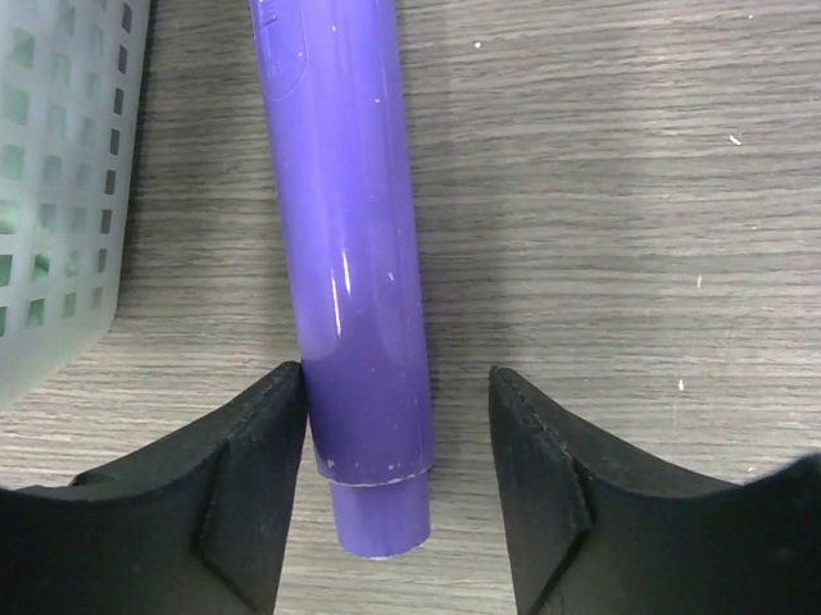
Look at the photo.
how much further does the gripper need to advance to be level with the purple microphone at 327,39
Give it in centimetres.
3.9 cm.
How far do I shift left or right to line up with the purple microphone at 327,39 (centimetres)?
1.4 cm left.
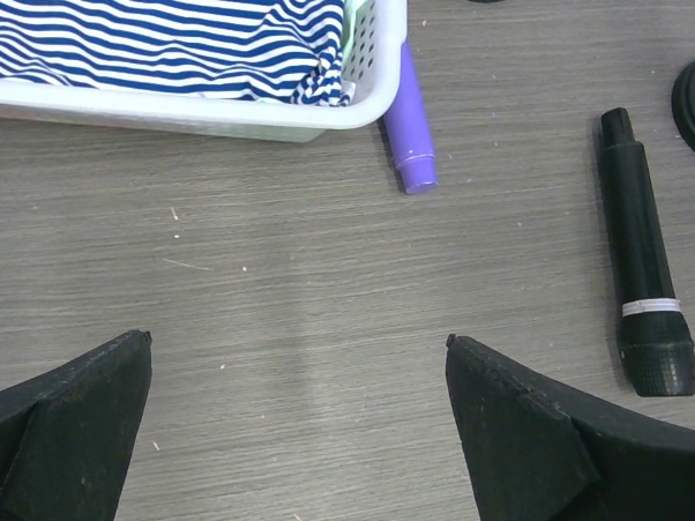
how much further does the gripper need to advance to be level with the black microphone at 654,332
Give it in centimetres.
12.0 cm.
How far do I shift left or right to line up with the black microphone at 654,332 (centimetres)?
25.7 cm right.
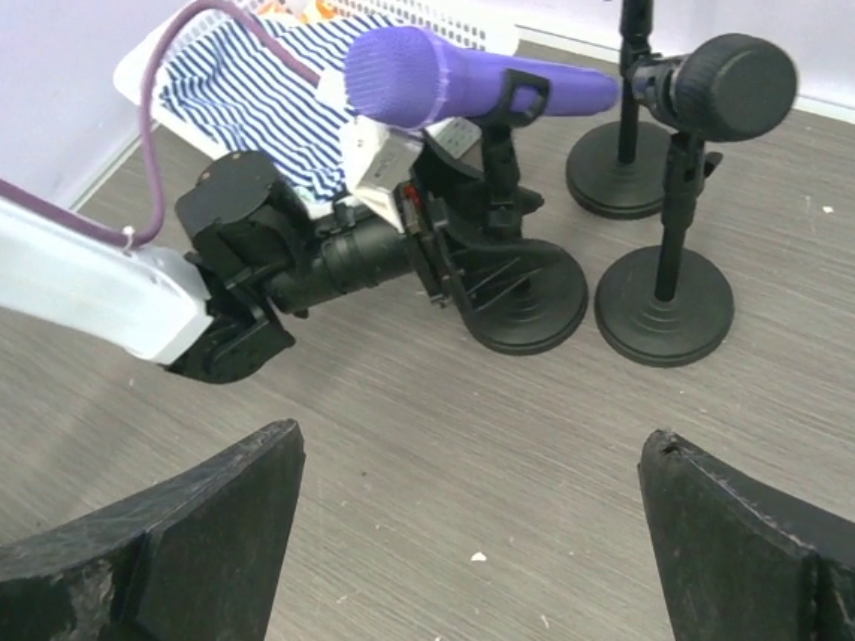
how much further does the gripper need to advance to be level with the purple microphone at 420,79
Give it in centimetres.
21.4 cm.
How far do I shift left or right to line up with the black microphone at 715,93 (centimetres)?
11.0 cm right.
